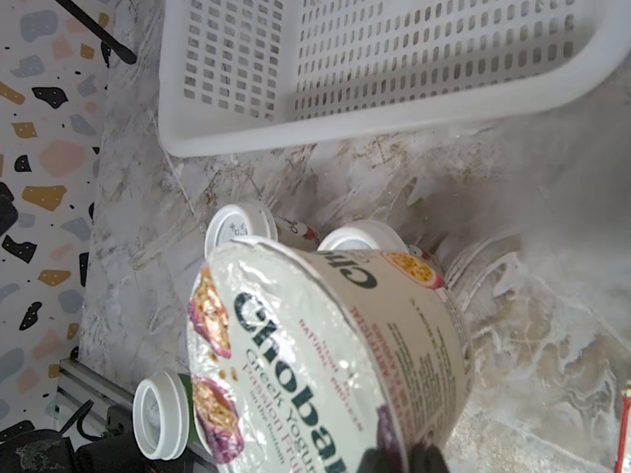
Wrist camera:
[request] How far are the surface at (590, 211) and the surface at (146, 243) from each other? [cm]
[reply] 55.1 cm
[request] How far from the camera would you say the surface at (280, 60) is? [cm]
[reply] 40.8 cm
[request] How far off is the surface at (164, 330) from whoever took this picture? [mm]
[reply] 562 mm
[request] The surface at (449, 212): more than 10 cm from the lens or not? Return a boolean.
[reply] true
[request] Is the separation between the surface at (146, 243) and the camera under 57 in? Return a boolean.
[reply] true
